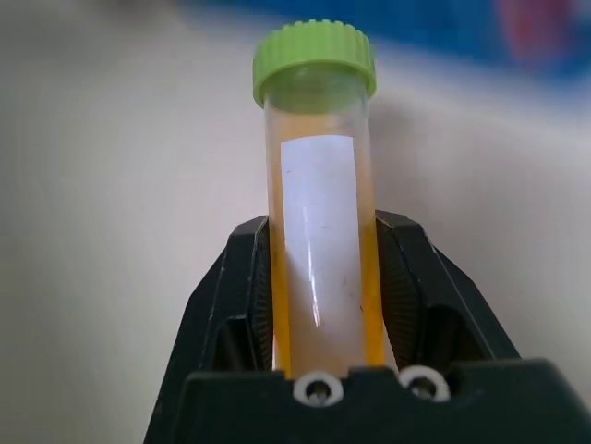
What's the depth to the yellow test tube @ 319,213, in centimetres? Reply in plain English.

I'd say 9 cm.

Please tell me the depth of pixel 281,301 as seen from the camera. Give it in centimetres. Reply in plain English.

Around 9 cm.

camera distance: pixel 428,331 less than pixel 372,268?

yes

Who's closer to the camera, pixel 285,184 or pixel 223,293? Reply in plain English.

It looks like pixel 223,293 is nearer.

